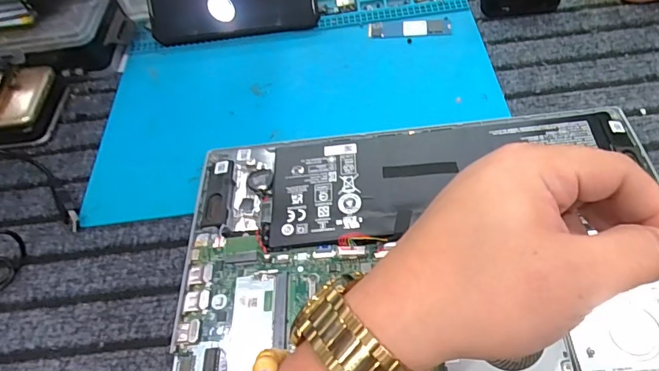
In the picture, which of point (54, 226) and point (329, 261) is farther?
point (54, 226)

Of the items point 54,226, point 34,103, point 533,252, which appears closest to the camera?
point 533,252

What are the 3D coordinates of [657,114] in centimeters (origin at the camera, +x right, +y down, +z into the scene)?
(26.4, -5.7, 33.2)

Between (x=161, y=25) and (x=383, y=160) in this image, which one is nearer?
(x=383, y=160)

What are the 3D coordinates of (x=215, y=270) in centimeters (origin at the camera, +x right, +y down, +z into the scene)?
(-7.4, 5.7, 31.1)

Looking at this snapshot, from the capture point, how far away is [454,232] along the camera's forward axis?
0.167 m

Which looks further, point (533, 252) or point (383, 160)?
point (383, 160)

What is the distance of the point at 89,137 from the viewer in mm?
424

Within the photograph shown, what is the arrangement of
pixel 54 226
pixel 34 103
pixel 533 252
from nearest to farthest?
pixel 533 252
pixel 54 226
pixel 34 103

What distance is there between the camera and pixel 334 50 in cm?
43.1

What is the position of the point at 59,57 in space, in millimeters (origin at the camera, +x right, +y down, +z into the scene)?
(-244, -118, 442)

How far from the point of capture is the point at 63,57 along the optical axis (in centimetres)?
44.3

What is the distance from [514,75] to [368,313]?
293 millimetres

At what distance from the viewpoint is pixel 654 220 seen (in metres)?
0.180

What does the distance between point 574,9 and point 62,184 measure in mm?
483

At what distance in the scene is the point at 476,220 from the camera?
16.6 cm

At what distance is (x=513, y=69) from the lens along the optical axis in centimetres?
38.2

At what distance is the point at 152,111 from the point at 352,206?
20.8 cm

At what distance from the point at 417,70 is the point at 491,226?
10.48 inches

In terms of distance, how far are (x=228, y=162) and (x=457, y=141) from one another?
177 mm

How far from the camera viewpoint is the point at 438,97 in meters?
0.377

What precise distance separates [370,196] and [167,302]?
15.6 cm

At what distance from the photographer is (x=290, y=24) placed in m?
0.452
